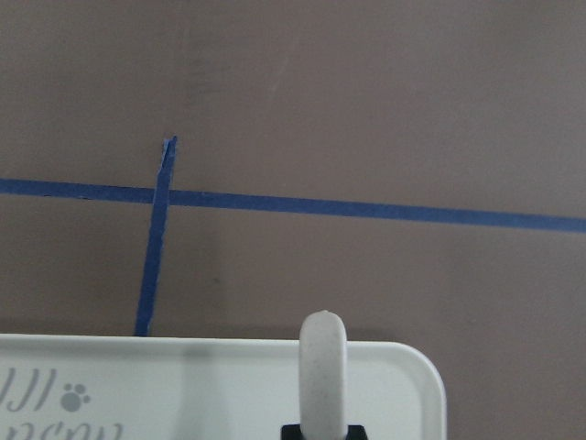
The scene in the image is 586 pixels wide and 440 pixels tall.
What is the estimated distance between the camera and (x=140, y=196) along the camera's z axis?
273 mm

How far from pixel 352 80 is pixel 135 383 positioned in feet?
0.79

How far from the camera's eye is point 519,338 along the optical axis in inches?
10.62

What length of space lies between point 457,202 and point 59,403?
0.895 feet

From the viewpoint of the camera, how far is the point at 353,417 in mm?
250

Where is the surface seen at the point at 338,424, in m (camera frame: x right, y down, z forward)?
(0.016, 0.071, 0.150)

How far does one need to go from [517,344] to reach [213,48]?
282 mm

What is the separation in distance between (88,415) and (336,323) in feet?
0.56

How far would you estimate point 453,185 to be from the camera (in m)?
0.29

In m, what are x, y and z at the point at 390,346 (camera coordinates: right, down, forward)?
(0.058, 0.074, 0.254)

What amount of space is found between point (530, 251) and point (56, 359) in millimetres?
302

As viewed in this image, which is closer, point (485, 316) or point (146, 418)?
point (146, 418)

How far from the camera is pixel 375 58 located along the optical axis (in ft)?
1.00

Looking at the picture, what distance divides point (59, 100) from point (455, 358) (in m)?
0.30

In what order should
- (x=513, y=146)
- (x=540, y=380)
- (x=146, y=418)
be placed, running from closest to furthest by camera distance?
(x=146, y=418) < (x=540, y=380) < (x=513, y=146)

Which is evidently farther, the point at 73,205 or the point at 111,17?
the point at 111,17

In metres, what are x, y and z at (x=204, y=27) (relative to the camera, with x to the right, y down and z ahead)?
(-0.063, -0.137, 0.300)

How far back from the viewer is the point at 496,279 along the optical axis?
0.28 metres

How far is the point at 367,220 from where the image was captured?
280mm

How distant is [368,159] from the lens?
288 mm

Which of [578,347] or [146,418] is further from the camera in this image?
[578,347]

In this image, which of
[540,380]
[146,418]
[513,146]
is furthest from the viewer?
[513,146]

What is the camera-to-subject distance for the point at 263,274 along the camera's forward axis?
0.878 feet
